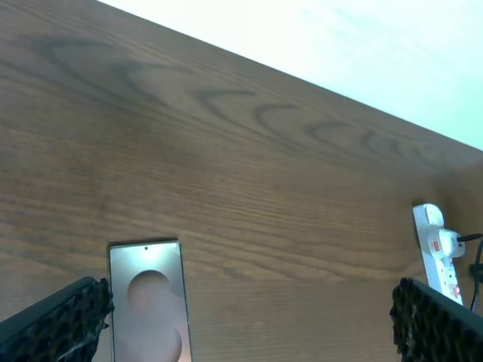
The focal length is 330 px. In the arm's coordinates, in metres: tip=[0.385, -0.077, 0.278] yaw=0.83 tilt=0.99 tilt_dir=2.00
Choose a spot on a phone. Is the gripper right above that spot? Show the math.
Phone: at (150, 317)
Spot straight below the gripper: (100, 316)
Offset right in the image ≈ 0.047 m
Offset up in the image ≈ 0.001 m
Image right, in the arm's axes = (cos(yaw), sin(yaw)) = (cos(0.83), sin(0.83)) = (0.675, 0.738)
Image up, in the arm's axes = (-sin(yaw), cos(yaw)) = (-0.738, 0.675)
Move = offset right * image right + offset up * image up = 0.047 * (0.675, 0.738) + 0.001 * (-0.738, 0.675) = (0.031, 0.035) m
New position = tip + move = (0.385, -0.077) + (0.031, 0.035) = (0.416, -0.042) m
Length of the move = sqrt(0.031^2 + 0.035^2) = 0.047 m
Lined up (within 0.02 m)? 0.047 >= 0.02, so no
